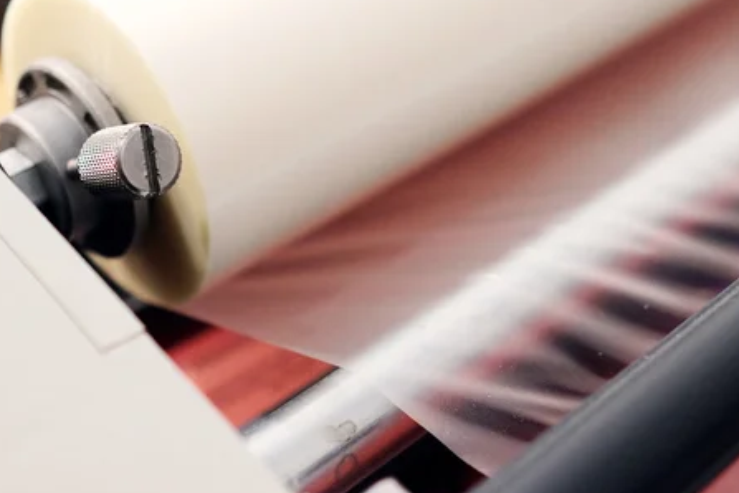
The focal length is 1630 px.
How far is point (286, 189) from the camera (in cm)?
49.5
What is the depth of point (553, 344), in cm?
49.8
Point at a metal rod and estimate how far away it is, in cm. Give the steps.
Location: (331, 435)
Edge pixels: (255, 454), (410, 419)
Apparent span = sqrt((410 - 255)**2 + (454 - 419)**2) = 159 px
Real span ~ 4.6 cm
Depth = focal length * real span / apparent span = 1630 * 4.6 / 159 = 47.2 cm
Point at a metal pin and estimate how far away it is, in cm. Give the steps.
Location: (128, 161)
Edge pixels: (68, 167), (181, 156)
Apparent span = sqrt((181 - 68)**2 + (167 - 156)**2) = 114 px
Real span ~ 3.0 cm
Depth = focal length * real span / apparent span = 1630 * 3.0 / 114 = 42.9 cm
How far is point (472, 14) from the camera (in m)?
0.513
